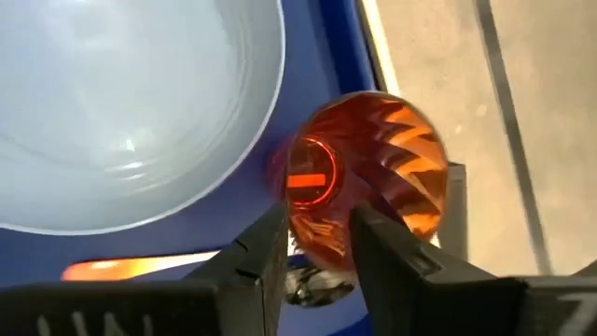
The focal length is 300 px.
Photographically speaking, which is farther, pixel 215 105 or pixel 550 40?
pixel 550 40

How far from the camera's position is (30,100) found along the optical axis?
194 millimetres

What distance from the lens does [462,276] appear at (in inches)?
2.30

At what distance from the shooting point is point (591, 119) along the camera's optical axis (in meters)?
1.552

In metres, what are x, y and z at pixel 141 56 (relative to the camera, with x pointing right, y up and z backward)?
(-0.107, 0.077, -0.210)

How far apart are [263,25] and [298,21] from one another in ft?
0.150

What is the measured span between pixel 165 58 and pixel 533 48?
176.1 cm

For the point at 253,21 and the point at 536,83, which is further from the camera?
the point at 536,83

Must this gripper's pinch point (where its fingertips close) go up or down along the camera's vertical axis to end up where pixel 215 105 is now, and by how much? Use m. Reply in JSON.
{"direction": "up", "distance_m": 0.063}

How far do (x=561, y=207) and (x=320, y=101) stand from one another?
1850 millimetres

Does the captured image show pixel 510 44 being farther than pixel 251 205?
Yes

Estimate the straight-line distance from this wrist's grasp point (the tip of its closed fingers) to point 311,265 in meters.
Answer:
0.147

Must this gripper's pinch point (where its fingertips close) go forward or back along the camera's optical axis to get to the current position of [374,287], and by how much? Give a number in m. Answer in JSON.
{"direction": "back", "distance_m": 0.027}

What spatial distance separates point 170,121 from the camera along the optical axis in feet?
0.707

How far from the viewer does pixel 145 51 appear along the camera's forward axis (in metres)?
0.210

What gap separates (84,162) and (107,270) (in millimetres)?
76

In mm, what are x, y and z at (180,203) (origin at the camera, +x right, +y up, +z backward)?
(-72, -22, -189)

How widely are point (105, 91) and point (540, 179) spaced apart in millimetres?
1837

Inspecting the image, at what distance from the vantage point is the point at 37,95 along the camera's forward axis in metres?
0.195

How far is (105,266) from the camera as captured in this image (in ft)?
0.694

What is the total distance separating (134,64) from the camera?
8.23 inches

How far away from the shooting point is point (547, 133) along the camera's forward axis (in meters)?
1.468

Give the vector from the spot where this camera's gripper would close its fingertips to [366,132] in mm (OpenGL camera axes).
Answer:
(25, 36, -44)

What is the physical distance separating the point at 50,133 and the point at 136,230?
84 millimetres

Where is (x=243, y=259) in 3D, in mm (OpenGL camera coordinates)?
(-11, -20, -66)
